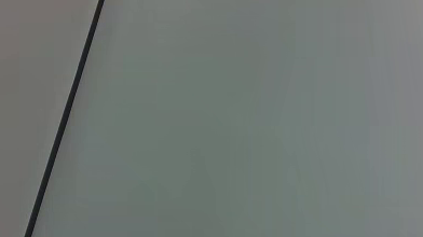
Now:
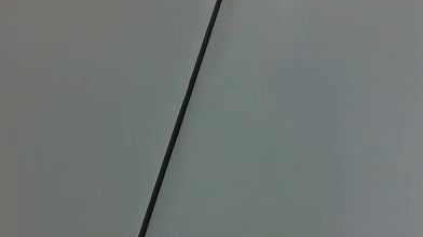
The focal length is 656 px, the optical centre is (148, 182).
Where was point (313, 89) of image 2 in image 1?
[200, 78]
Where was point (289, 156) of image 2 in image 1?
[178, 145]
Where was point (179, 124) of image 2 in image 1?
[67, 115]
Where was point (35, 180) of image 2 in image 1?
out of view
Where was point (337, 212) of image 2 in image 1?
[224, 199]
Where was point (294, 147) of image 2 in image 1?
[182, 135]
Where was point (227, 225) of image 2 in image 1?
[117, 216]
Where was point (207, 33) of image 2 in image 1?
[94, 23]
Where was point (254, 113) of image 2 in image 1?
[142, 103]
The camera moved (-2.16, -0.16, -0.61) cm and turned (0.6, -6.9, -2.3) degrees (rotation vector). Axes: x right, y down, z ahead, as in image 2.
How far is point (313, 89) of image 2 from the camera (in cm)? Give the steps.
Same point in image 1: (200, 78)
Lens distortion: small
Without the rotation = (200, 78) rotated by (-0.6, 6.9, 2.3) degrees = (285, 87)
Disparity in x = 285 − 313 = -28 px
Pixels from centre = 285 − 148 = 137 px
Depth = (focal length × move right − pixels from centre × move ahead) / disparity = (656 × (-2.16) − 137 × (-0.61)) / (-28) = (-1416.96 − (-83.57)) / (-28) = -1333.39 / (-28) = 47.6 cm
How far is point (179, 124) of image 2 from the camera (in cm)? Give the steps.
Same point in image 1: (67, 115)
Lens distortion: small
Without the rotation = (67, 115) rotated by (-0.6, 6.9, 2.3) degrees = (149, 121)
Disparity in x = 149 − 179 = -30 px
Pixels from centre = 149 − 148 = 1 px
Depth = (focal length × move right − pixels from centre × move ahead) / disparity = (656 × (-2.16) − 1 × (-0.61)) / (-30) = (-1416.96 − (-0.61)) / (-30) = -1416.35 / (-30) = 47.2 cm
